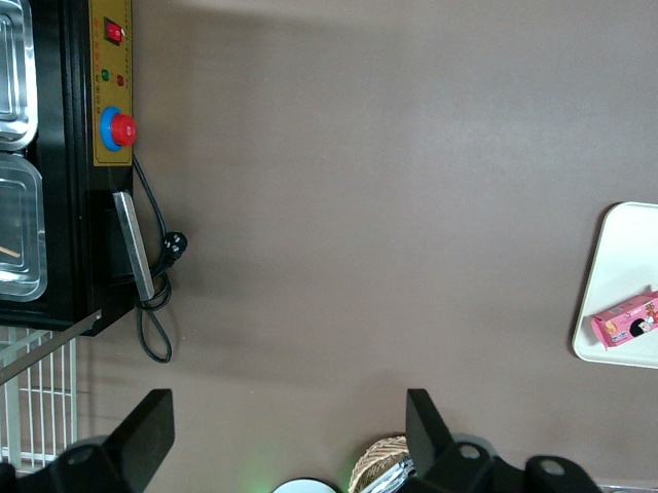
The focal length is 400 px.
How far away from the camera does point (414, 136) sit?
57.0cm

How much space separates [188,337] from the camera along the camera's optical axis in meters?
0.65

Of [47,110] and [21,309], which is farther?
[21,309]

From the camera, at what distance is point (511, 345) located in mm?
637

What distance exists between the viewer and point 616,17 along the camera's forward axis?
0.53m

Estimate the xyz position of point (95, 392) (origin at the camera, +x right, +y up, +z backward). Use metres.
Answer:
(-0.405, -0.242, -0.678)

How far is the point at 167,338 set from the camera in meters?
0.65

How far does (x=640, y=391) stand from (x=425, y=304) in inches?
15.31

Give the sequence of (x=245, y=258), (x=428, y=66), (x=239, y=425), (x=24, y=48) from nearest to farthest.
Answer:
(x=24, y=48) < (x=428, y=66) < (x=245, y=258) < (x=239, y=425)

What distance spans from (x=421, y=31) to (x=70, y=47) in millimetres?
426

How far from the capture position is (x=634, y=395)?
0.65 m

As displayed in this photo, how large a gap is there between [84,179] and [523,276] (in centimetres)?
61.6

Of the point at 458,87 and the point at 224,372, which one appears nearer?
the point at 458,87

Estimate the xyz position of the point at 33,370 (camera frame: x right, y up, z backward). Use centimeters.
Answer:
(-50.0, -19.8, -66.4)

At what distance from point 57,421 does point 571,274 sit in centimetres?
88.9

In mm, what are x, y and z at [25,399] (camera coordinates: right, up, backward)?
(-521, -250, -675)

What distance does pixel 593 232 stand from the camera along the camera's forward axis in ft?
1.95

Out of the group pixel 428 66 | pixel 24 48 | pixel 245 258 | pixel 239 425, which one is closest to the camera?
pixel 24 48

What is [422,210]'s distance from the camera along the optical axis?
59.2cm

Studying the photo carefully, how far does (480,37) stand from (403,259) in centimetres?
32.5

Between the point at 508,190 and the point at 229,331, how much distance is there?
1.581ft

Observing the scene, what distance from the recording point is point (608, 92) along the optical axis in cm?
55.1

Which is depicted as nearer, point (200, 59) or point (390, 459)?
point (200, 59)
